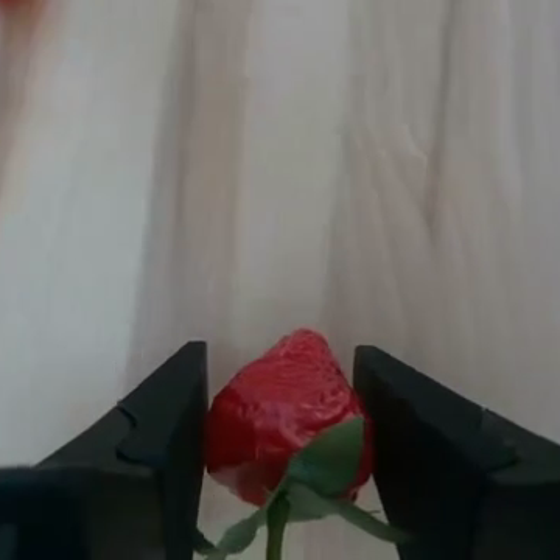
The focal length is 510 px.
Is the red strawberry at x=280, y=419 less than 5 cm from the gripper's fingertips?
Yes.

